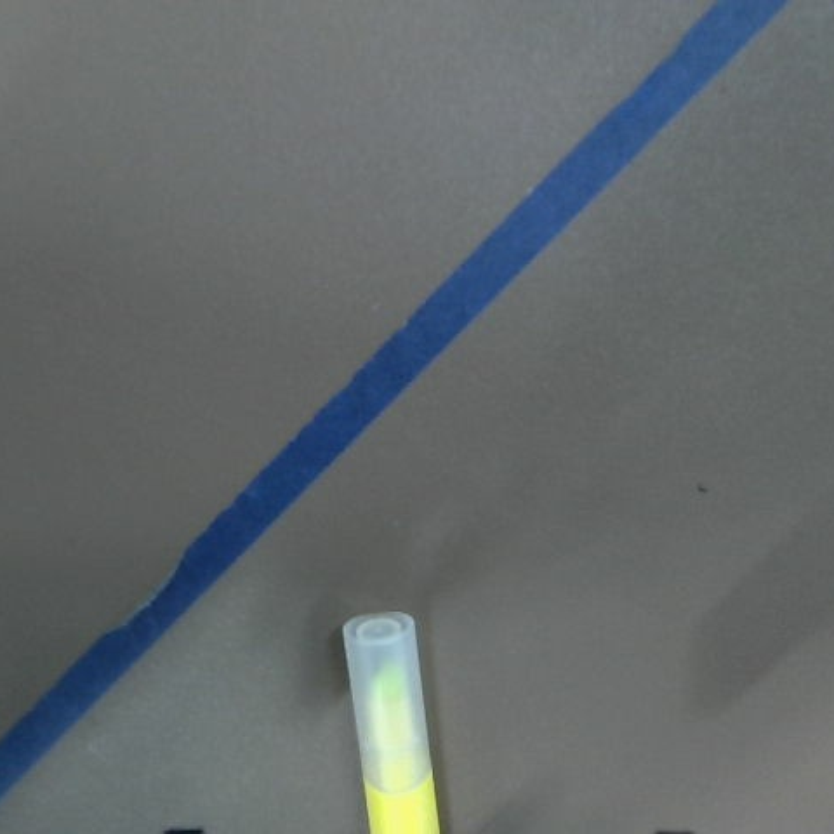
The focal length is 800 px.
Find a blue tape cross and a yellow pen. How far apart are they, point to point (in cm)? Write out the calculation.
Blue tape cross: at (721, 33), depth: about 15.8 cm
Yellow pen: at (381, 642), depth: about 17.2 cm
Difference in the image plane: about 14.1 cm
Depth difference = 17.2 - 15.8 = 1.4 cm
Total distance = sqrt(difference in the image plane^2 + depth difference^2) = sqrt(14.1^2 + 1.4^2) = 14.2 cm
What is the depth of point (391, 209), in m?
0.167
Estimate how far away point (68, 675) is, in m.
0.188
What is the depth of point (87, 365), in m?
0.176
